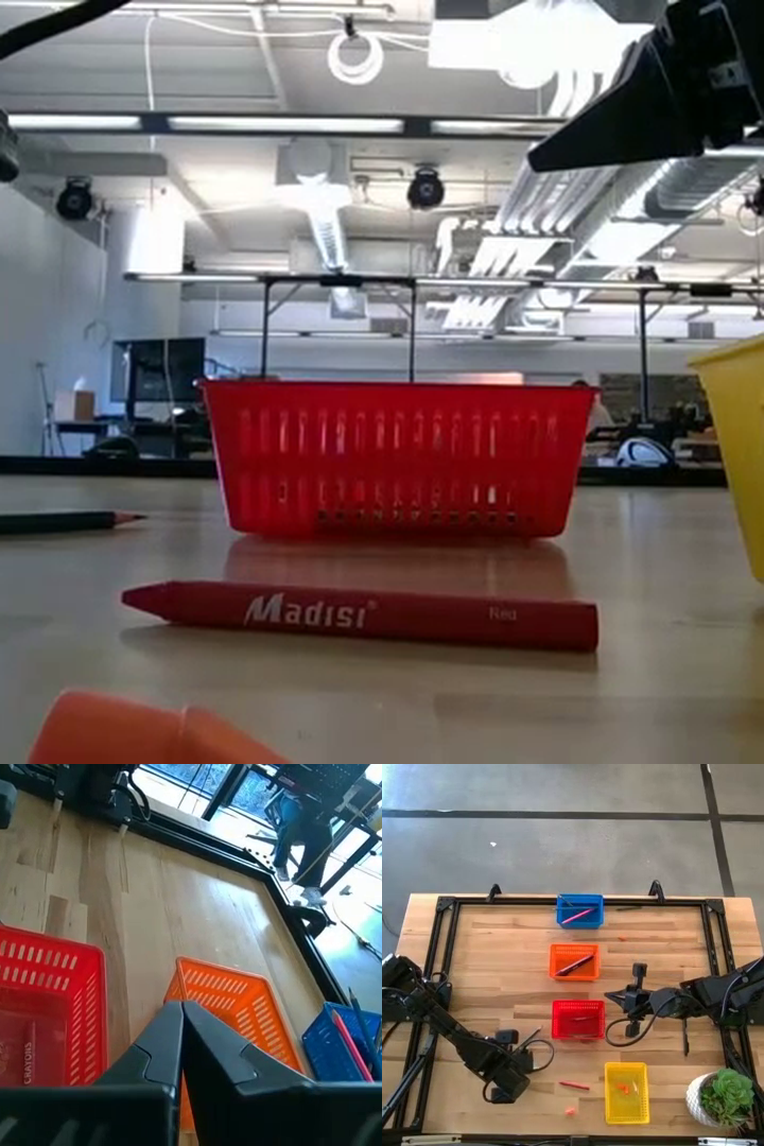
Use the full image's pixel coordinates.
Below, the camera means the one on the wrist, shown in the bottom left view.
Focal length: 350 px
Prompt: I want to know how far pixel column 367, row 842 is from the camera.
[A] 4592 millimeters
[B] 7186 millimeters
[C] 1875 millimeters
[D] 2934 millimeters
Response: [D] 2934 millimeters

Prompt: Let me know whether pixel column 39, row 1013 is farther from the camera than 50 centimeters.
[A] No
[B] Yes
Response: [A] No

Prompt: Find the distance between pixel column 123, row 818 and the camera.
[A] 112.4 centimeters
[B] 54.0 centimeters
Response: [B] 54.0 centimeters

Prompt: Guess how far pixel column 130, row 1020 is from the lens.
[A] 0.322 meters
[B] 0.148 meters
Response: [A] 0.322 meters

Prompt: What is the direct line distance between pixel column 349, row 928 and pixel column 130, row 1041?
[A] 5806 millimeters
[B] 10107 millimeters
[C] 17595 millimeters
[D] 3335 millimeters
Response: [D] 3335 millimeters

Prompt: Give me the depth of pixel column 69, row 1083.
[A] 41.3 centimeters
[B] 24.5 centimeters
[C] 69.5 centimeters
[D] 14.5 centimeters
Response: [B] 24.5 centimeters

